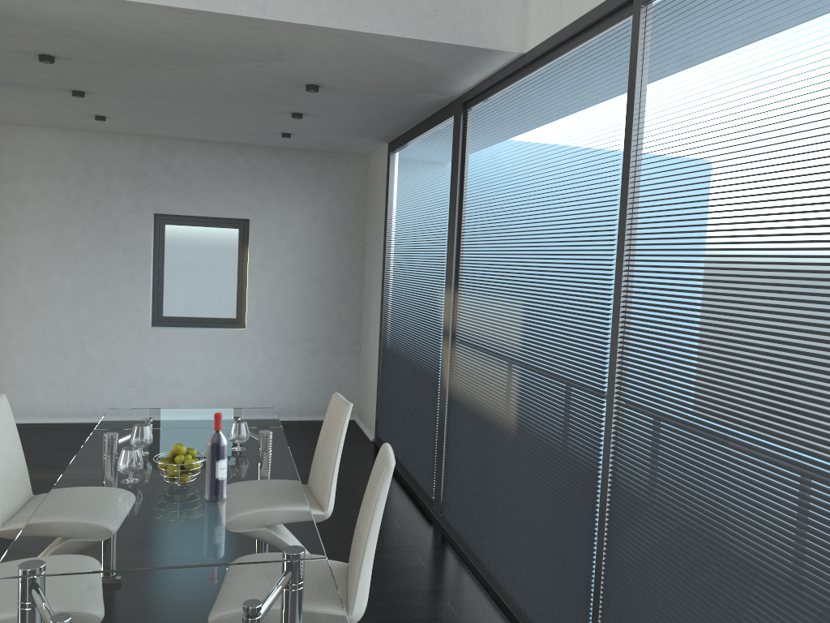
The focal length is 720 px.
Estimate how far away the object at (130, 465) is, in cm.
284.7
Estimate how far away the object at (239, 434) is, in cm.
338.8
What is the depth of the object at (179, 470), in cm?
283.9
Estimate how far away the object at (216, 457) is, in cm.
268.0
